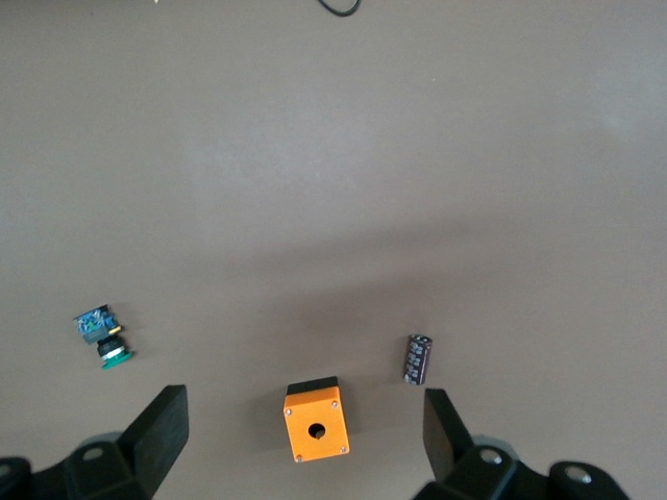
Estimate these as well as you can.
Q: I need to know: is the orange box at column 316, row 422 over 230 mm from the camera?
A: Yes.
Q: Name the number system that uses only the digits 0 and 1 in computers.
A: Binary
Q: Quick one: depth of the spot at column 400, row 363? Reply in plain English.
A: From the look of it, the spot at column 400, row 363 is 567 mm from the camera.
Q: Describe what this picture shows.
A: Two gripper fingers reach over a plain greyish surface holding an orange box with a hole in it, a small dark cylindrical component and a blue and black part with a green cap.
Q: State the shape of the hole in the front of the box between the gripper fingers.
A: Round
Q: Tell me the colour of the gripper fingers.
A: The gripper fingers are black.
